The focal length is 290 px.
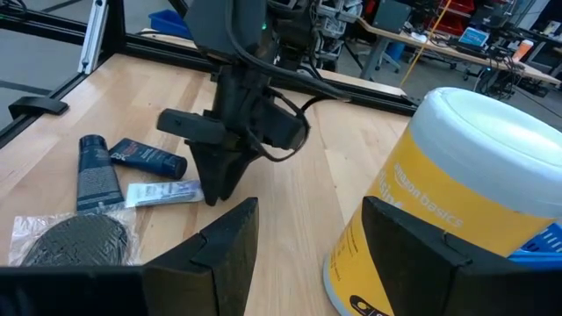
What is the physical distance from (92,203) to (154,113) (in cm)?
20.0

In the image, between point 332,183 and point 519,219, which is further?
point 332,183

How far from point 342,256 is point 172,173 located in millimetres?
220

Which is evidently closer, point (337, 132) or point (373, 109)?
point (337, 132)

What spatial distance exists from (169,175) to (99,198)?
0.254 ft

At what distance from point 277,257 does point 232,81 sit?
0.628 feet

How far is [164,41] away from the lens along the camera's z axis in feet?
2.051

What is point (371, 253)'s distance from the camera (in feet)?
0.318

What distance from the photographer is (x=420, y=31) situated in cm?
230.9

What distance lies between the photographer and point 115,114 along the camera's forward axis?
0.427 metres

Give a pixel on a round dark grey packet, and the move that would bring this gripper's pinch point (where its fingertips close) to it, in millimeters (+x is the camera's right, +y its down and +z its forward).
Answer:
(75,237), offset (-202, 54, 151)

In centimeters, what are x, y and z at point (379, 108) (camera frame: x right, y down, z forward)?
(23.7, -12.3, 69.4)

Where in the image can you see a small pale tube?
(162, 190)

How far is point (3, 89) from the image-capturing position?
1.652 metres

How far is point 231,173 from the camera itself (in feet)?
1.108

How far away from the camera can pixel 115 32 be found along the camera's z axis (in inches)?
21.64

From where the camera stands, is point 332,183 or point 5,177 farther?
point 332,183

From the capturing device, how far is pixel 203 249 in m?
0.064

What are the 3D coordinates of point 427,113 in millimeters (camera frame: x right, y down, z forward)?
(95, -30, 185)
